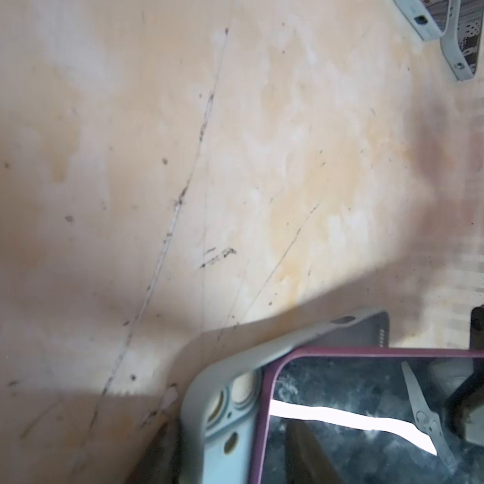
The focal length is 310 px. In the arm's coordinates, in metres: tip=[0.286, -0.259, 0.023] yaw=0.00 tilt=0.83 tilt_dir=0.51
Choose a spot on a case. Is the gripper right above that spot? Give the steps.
Case: at (216, 419)
Where the gripper would land: (211, 426)
Gap right in the picture ≈ 0.003 m
Gap up in the picture ≈ 0.002 m
Picture right, in the arm's axes = (cos(yaw), sin(yaw)) = (cos(0.00), sin(0.00)) = (1.000, 0.000)
Picture up, in the arm's axes = (-sin(yaw), cos(yaw)) = (0.000, 1.000)
Move = gap right · picture right + gap up · picture up = 0.003 · (1.000, 0.000) + 0.002 · (0.000, 1.000) = (0.003, 0.002) m
Goal = tip + move = (0.286, -0.259) + (0.003, 0.002) = (0.289, -0.257) m
Distance to move = √(0.003² + 0.002²) = 0.004 m
Lined up (within 0.02 m)? 0.004 < 0.02, so yes
